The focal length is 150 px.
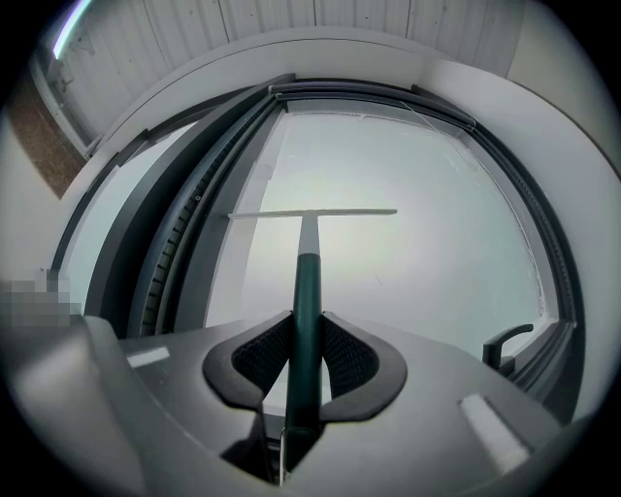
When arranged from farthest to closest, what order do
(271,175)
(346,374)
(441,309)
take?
(271,175) > (441,309) > (346,374)

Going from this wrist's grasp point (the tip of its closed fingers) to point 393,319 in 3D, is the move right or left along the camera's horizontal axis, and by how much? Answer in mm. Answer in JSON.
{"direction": "right", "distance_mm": 104}

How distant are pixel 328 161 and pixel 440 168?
0.294 meters

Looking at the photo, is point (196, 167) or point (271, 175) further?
point (271, 175)

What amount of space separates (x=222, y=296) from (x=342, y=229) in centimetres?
18.6

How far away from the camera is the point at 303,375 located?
0.075m

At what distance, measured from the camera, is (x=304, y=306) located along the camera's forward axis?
102mm

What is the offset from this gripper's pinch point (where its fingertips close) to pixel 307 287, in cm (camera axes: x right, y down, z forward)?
(0.4, -2.0, 0.3)

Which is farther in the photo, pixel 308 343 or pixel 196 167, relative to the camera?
pixel 196 167

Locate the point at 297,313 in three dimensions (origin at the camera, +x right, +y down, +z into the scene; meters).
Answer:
(-0.010, 0.049, 0.100)

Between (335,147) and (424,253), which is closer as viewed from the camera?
(424,253)

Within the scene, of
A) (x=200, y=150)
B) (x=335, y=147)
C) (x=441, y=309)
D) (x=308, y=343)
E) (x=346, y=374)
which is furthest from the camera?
(x=335, y=147)

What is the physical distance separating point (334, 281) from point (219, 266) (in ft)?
0.514

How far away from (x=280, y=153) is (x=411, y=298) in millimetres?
369

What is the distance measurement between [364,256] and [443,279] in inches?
4.95

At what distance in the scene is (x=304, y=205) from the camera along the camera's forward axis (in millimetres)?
229

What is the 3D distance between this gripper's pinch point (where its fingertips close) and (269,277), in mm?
86

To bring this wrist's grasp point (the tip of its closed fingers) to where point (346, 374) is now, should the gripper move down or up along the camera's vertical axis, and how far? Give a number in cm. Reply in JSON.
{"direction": "down", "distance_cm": 2.1}

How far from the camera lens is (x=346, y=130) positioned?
0.354 m

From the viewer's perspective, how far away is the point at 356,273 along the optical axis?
177mm

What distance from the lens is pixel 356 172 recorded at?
0.264 metres

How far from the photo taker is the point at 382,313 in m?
0.154

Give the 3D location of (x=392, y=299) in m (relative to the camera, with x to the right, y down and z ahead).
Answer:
(0.099, 0.066, 0.160)

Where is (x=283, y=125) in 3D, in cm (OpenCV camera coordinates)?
(-8.4, -37.2, 38.1)

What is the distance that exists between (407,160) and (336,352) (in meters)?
0.401

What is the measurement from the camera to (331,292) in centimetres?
16.8

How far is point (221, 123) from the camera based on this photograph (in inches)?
8.06
